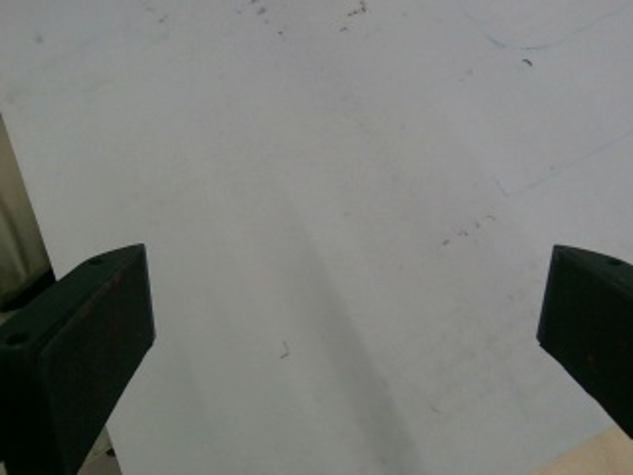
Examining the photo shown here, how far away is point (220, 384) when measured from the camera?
0.732 ft

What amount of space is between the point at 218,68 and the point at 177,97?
33mm

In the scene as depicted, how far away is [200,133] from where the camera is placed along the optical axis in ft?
0.866

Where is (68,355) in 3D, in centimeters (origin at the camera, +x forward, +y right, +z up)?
(6.3, -3.7, -1.8)

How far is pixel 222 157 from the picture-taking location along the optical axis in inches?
10.20

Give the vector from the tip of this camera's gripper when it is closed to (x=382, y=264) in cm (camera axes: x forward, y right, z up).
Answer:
(12.5, 3.1, -0.8)

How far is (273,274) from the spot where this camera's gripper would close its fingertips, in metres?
0.130

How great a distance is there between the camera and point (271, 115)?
0.265m

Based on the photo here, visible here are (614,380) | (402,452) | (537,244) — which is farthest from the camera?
(537,244)

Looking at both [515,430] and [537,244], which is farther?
[537,244]

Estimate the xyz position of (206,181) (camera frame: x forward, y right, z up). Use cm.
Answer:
(25.5, -6.6, 3.4)

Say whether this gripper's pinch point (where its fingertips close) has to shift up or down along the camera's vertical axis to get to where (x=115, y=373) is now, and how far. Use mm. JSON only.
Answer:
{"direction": "down", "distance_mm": 18}

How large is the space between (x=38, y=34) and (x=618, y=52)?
379 millimetres

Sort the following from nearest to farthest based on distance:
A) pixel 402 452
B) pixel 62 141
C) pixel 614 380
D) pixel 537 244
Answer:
1. pixel 614 380
2. pixel 402 452
3. pixel 537 244
4. pixel 62 141

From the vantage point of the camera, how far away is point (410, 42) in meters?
0.275

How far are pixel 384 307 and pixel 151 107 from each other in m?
0.190

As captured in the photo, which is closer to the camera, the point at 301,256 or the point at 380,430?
the point at 380,430

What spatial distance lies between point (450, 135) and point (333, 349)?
0.465 ft

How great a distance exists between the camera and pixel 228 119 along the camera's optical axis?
266 millimetres

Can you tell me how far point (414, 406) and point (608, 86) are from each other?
222 millimetres

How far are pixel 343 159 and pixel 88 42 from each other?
7.62 inches

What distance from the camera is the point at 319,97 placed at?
0.877ft

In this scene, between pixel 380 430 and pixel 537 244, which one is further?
pixel 537 244

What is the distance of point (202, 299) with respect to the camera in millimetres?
236

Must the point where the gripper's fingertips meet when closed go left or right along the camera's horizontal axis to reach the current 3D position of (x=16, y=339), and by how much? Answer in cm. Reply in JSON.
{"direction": "left", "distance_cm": 4.8}

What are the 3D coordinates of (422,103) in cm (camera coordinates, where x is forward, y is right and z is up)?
(26.3, 6.4, 8.1)

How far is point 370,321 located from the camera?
0.230 m
